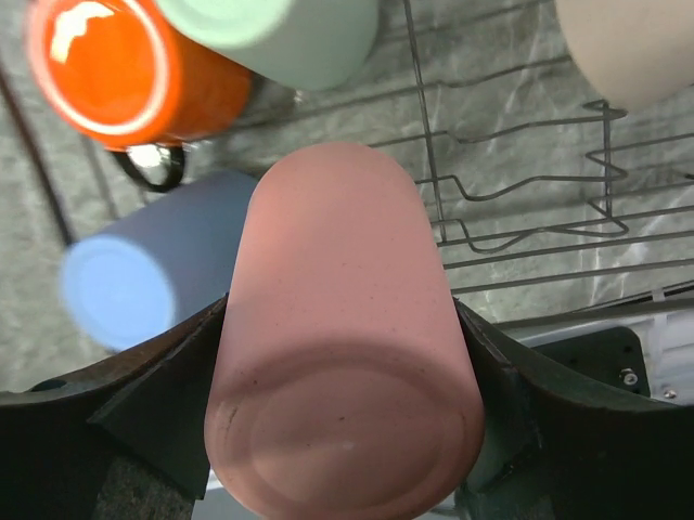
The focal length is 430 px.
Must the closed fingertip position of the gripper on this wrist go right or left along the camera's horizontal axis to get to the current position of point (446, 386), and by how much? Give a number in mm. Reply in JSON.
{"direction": "right", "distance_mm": 25}

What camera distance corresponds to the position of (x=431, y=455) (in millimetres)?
96

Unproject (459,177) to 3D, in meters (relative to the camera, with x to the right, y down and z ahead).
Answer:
(0.075, -0.059, 0.308)

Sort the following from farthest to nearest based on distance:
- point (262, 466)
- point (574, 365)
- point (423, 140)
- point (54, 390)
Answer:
point (574, 365), point (423, 140), point (262, 466), point (54, 390)

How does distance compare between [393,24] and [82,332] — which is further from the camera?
[82,332]

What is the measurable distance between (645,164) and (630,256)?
67 millimetres

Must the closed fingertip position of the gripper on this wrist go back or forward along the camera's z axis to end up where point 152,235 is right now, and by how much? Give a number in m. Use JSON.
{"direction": "forward", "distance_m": 0.047}

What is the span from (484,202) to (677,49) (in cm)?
15.1

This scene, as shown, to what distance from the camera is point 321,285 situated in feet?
0.327

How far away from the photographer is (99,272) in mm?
193

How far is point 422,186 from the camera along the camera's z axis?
315 mm

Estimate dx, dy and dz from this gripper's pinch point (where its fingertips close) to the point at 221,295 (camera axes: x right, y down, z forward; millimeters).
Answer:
(-64, 1, 72)

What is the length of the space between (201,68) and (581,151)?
248 mm

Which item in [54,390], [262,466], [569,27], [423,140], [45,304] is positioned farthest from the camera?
[45,304]

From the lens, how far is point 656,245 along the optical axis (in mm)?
305

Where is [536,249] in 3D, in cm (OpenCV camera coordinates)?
(13.5, -0.6, 31.8)

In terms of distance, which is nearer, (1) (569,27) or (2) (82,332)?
(1) (569,27)

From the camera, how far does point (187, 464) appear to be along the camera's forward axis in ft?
0.345

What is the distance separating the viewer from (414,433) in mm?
94

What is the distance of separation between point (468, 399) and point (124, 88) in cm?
21.5

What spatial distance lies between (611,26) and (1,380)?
589 millimetres

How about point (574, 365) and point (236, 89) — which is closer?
point (236, 89)

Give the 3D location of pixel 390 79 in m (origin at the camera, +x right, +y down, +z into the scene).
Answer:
(0.024, -0.123, 0.292)

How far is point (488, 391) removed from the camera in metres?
0.098

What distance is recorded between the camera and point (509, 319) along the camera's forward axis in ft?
1.115

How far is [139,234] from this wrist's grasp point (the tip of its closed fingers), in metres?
0.108

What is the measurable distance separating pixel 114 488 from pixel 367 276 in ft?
0.215
